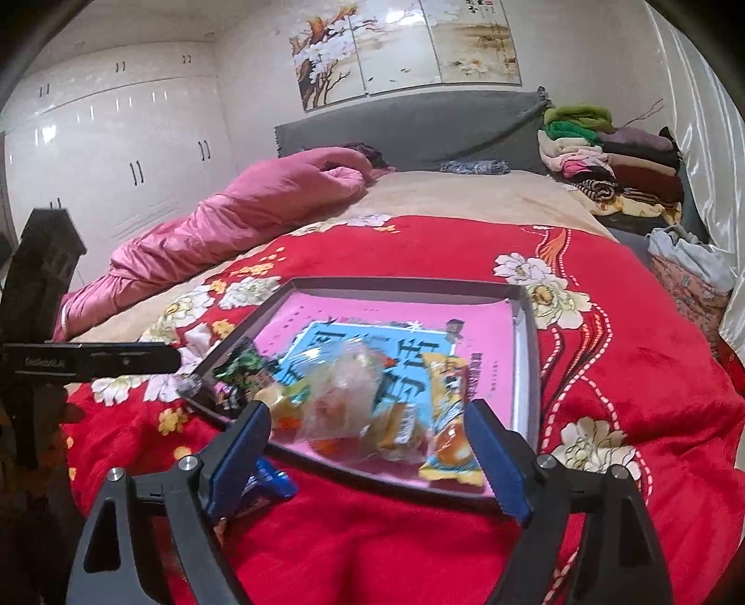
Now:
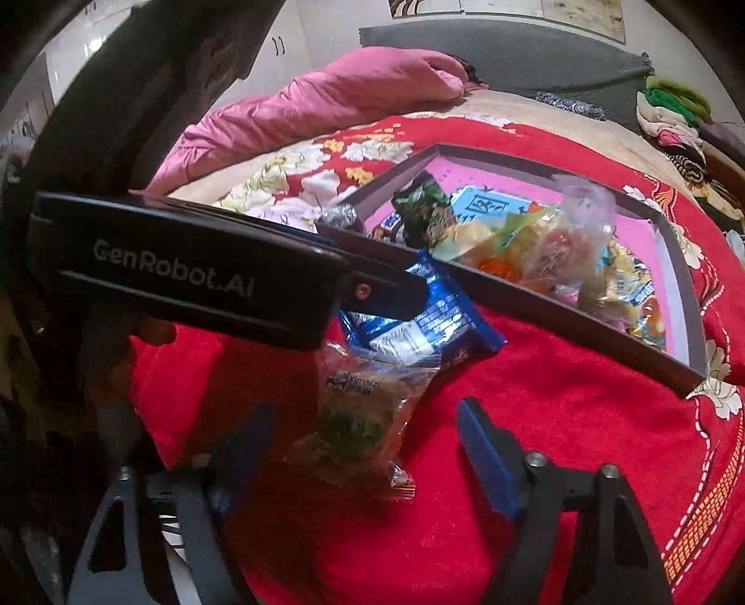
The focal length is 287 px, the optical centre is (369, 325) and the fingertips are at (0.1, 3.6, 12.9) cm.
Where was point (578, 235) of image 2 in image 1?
[333, 396]
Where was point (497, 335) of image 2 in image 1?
[291, 484]
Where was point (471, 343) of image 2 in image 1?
[266, 493]
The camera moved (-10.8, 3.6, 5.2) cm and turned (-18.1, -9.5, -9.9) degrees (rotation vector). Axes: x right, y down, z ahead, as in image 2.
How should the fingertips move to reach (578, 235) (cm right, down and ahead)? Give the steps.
In image 1: (333, 396)
Lens distortion: too large to triangulate
Depth by eye ≈ 11.2 cm
Right of the camera ≈ 10.6 cm
Down from the camera ≈ -4.6 cm
From the fingertips = (right, down, depth) - fingertips = (10.6, -4.6, 11.2) - (0.1, 3.6, 12.9) = (10.5, -8.2, -1.7) cm
Between the fingers? no
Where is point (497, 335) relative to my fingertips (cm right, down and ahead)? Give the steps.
In image 1: (291, 484)
Lens distortion: too large to triangulate
Depth by eye ≈ 15.0 cm
Right of the camera ≈ 7.2 cm
Down from the camera ≈ 0.6 cm
From the fingertips = (right, down, depth) - fingertips = (7.2, 0.6, 15.0) - (0.1, 3.6, 12.9) = (7.1, -3.0, 2.1) cm
Between the fingers? no
